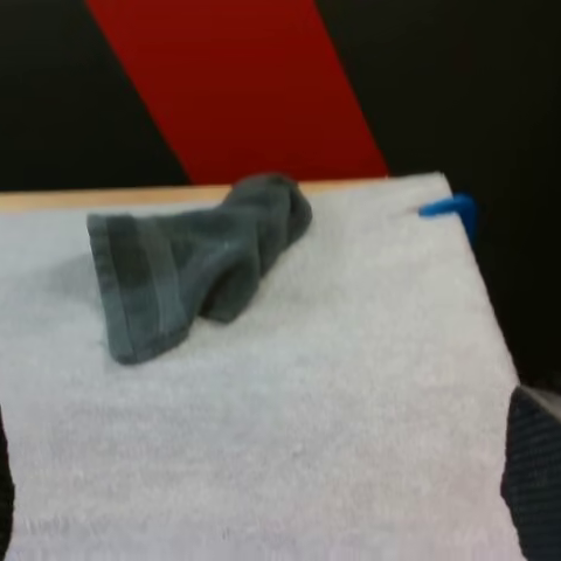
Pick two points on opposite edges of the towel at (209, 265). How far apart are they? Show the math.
Physical size ~ 17.7 cm
Edge pixels: (100, 292), (287, 247)
Apparent size = sqrt((287 - 100)**2 + (292 - 247)**2) = 192 px
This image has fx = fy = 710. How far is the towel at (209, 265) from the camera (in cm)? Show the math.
Depth = focal length * physical size / apparent size = 710 * 17.7 / 192 = 65.5 cm
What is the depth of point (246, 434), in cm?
49.2
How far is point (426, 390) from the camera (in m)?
0.509
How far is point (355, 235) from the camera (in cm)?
67.7
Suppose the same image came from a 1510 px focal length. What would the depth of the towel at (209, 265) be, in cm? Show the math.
Depth = focal length * physical size / apparent size = 1510 * 17.7 / 192 = 139.2 cm
